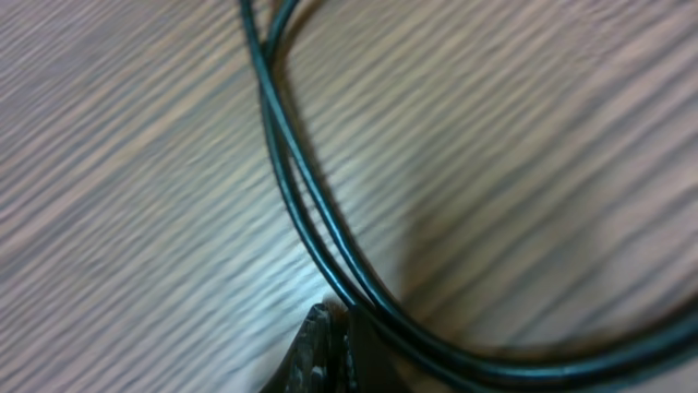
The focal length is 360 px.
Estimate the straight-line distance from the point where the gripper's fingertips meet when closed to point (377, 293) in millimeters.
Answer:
12

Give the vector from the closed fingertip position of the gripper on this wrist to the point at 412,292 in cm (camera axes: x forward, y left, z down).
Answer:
(0.5, -1.9, -0.7)

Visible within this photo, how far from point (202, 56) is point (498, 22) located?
0.099 meters

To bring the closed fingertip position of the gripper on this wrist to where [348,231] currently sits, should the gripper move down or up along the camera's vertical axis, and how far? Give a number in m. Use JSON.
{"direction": "up", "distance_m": 0.024}

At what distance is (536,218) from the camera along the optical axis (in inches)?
3.93

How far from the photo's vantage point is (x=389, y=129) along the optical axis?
10.9 cm

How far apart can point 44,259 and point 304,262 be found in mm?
87

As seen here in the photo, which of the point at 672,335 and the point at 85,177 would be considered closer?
the point at 672,335

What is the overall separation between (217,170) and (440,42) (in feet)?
0.270

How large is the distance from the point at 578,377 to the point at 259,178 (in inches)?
4.09

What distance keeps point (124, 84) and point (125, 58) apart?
0.033 feet

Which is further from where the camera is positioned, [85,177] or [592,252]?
[85,177]

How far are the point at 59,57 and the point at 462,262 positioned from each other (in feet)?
0.514

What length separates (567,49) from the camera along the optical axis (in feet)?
0.353

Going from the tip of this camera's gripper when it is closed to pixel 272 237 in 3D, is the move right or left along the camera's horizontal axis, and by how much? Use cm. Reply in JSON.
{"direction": "left", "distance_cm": 2.2}

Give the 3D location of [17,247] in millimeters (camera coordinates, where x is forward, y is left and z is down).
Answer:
(116, 109, 17)

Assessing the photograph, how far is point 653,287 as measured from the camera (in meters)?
0.094

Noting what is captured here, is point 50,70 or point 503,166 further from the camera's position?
point 50,70

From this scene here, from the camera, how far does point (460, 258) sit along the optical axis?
0.329 feet

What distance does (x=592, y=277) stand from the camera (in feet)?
0.314

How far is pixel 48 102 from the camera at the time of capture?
0.125 meters

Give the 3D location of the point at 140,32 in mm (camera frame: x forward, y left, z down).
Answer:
(126, 74, -58)

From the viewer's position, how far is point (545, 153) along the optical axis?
0.103 metres

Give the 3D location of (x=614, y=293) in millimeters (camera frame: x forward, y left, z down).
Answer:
(94, -72, 26)

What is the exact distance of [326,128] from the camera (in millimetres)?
112
